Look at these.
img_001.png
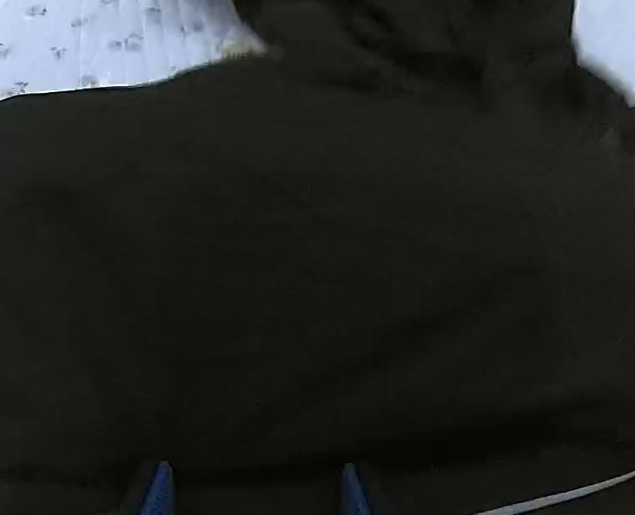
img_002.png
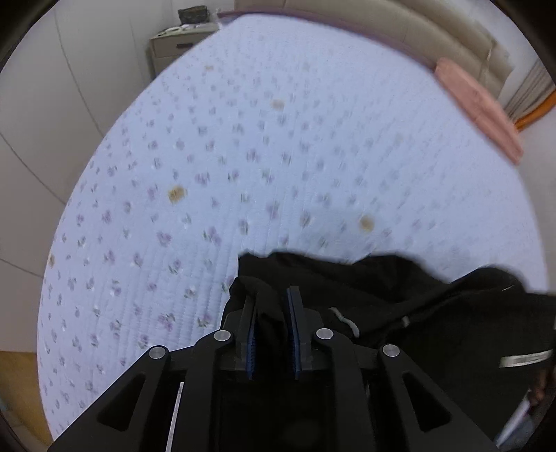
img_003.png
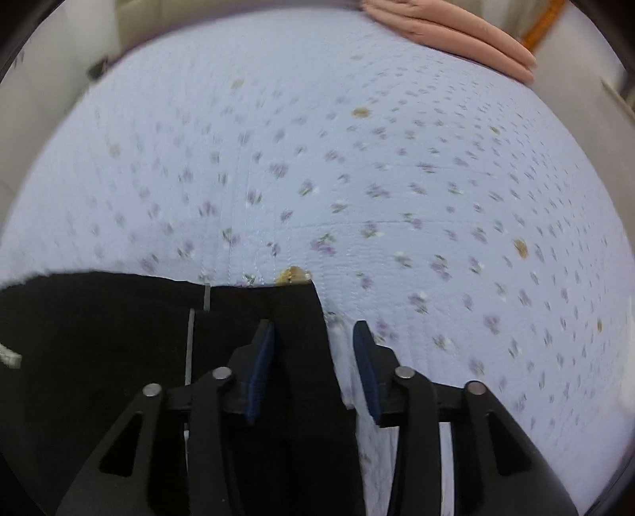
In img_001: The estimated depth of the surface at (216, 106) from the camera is 17 cm.
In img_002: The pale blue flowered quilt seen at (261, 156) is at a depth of 25 cm.
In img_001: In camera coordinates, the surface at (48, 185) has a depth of 14 cm.
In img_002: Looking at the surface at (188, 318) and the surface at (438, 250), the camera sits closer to the surface at (188, 318).
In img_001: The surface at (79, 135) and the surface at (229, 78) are 6 cm apart.
